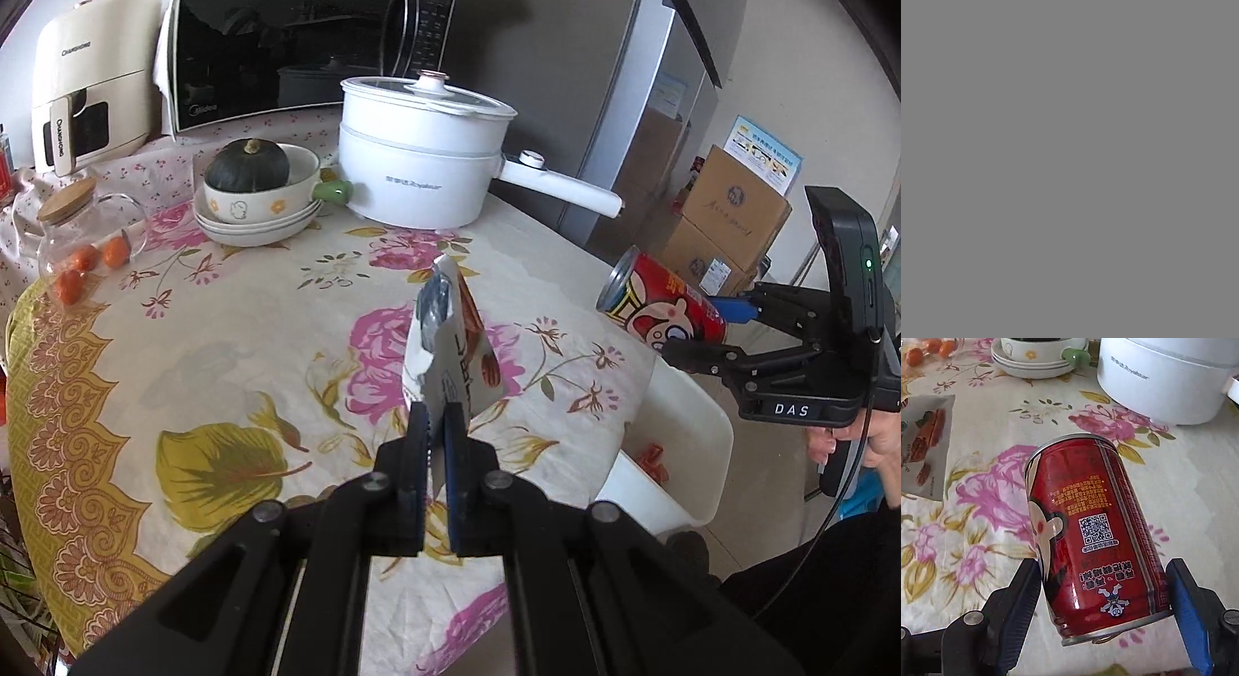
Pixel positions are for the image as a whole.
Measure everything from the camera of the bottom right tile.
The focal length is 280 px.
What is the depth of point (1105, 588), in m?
0.090
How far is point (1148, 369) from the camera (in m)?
0.329
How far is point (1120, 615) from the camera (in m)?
0.087
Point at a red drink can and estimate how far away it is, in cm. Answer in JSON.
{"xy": [1093, 532], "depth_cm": 9.9}
